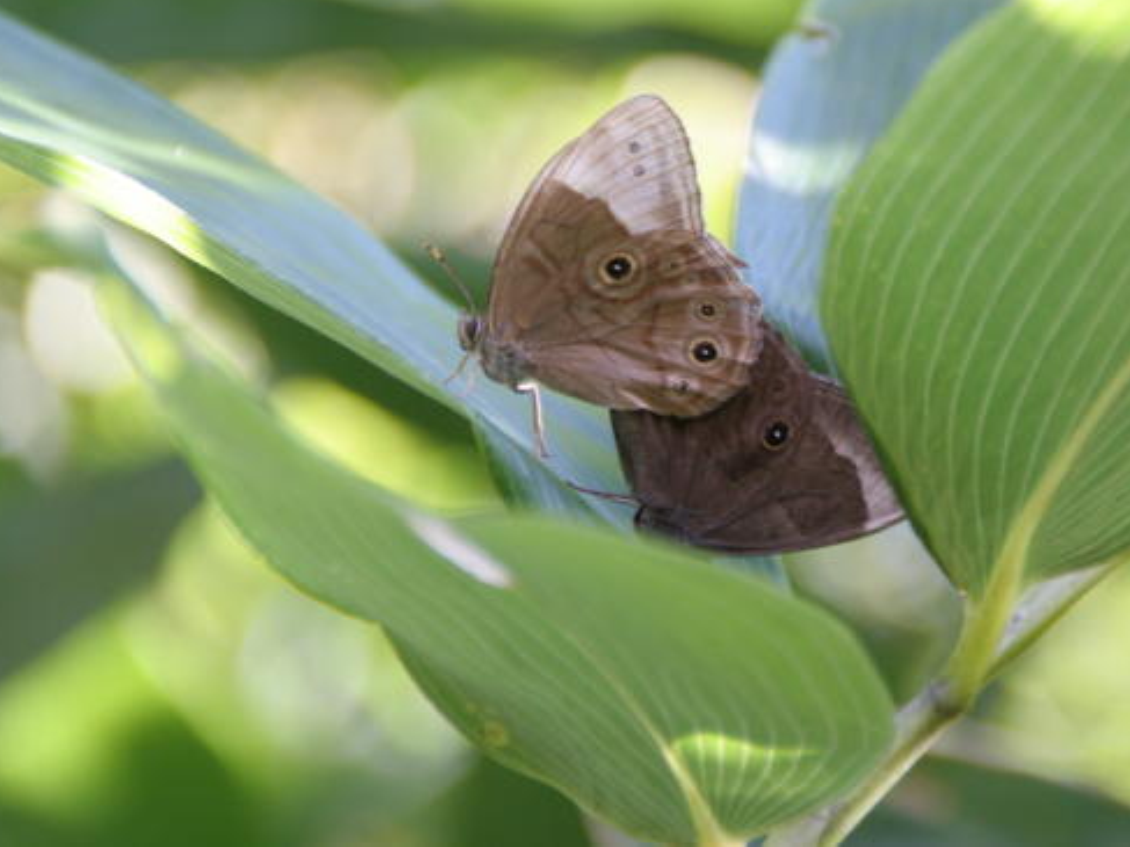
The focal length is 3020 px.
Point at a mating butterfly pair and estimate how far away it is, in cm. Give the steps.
Location: (674, 351)
Edges: (539, 175), (817, 546)
Span in the image = sqrt((817 - 539)^2 + (546 - 175)^2) = 464 px
Physical span: about 4.8 cm
Depth = focal length * physical span / span in the image = 3020 * 4.8 / 464 = 31.2 cm
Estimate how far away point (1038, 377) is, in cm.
26.9
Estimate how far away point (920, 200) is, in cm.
26.4
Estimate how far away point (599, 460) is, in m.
0.322
